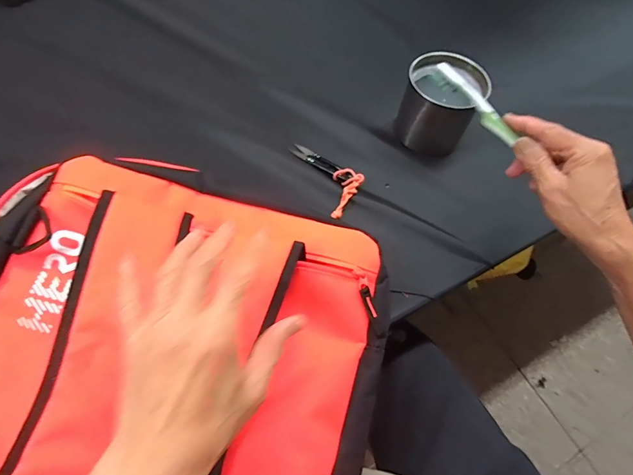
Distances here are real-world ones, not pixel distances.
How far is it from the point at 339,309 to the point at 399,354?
0.191 metres

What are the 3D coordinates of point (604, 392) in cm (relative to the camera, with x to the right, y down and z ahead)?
(87.4, 47.1, 110.6)

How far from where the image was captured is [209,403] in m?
0.202

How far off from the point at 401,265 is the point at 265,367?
0.856 feet

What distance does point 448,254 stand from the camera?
448 mm

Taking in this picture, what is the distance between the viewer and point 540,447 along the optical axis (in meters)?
1.033

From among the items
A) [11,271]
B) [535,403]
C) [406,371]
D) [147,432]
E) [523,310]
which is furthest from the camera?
[523,310]

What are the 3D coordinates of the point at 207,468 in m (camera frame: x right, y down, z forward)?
(-0.060, 0.128, 0.200)

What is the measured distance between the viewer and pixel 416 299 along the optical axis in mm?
414

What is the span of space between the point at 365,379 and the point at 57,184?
0.358 meters

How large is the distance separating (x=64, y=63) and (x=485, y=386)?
1.269 m

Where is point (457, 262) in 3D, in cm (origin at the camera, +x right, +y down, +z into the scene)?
(17.2, 3.1, 44.5)

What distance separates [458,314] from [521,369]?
0.801ft

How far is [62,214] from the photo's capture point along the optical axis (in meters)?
0.352

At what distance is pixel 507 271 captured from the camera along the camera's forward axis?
74.4cm

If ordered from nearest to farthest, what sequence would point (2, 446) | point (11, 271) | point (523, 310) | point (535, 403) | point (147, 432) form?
point (147, 432), point (2, 446), point (11, 271), point (535, 403), point (523, 310)

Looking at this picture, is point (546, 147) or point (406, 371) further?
point (406, 371)

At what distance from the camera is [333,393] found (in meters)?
0.328

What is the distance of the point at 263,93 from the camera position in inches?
21.52

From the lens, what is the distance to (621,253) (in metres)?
0.308

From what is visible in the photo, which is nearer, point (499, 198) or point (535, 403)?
point (499, 198)

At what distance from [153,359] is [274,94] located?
44.6 cm

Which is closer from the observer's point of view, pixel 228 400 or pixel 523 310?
pixel 228 400
